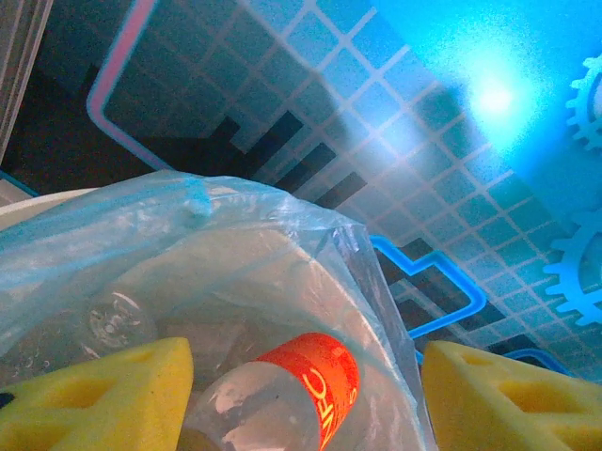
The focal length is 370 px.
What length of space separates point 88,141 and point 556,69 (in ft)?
1.418

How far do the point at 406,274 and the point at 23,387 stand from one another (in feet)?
1.344

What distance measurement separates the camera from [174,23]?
0.294 m

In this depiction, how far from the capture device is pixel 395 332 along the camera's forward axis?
0.766 ft

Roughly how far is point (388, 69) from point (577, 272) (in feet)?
1.003

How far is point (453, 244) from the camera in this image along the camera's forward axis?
39.5 cm

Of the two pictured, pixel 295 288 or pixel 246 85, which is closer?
pixel 295 288

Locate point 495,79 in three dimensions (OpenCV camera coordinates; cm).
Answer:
(15.2, -11.4, 28.4)

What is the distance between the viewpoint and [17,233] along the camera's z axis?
10.7 centimetres

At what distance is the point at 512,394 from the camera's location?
6.9cm

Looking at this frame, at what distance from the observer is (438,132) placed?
0.319 metres

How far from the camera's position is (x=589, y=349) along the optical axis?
468mm

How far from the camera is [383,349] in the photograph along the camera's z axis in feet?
0.756

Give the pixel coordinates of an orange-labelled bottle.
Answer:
[283, 396]

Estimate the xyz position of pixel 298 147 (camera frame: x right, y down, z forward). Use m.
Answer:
(-0.002, -0.074, 0.351)

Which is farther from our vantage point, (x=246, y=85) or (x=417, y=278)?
(x=417, y=278)

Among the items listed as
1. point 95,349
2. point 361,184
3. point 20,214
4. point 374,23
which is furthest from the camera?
point 361,184

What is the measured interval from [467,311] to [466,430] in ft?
1.421

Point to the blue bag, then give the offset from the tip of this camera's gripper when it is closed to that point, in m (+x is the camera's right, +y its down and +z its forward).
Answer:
(189,216), offset (-0.048, -0.038, 0.061)
